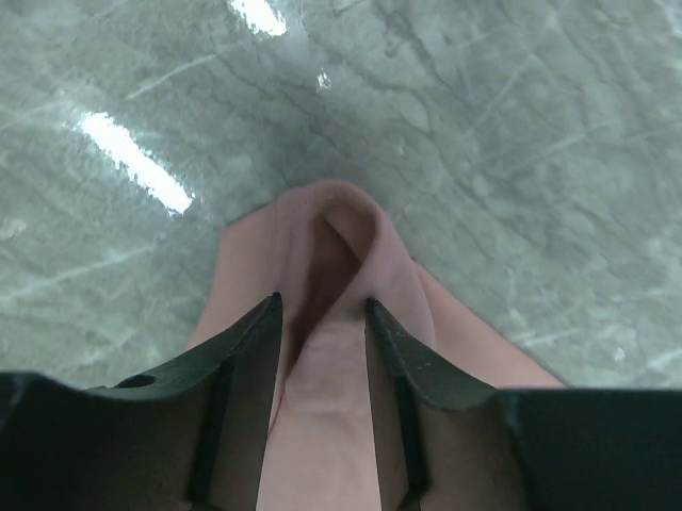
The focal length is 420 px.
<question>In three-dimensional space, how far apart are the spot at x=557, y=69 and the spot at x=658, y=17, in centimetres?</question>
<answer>3.8</answer>
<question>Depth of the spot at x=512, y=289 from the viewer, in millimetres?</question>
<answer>184</answer>
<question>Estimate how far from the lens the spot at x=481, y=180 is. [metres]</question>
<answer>0.161</answer>
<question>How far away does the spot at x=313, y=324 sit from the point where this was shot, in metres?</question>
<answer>0.168</answer>
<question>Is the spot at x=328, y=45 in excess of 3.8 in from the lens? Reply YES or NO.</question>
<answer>YES</answer>
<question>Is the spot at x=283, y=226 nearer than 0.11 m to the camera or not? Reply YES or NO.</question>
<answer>NO</answer>
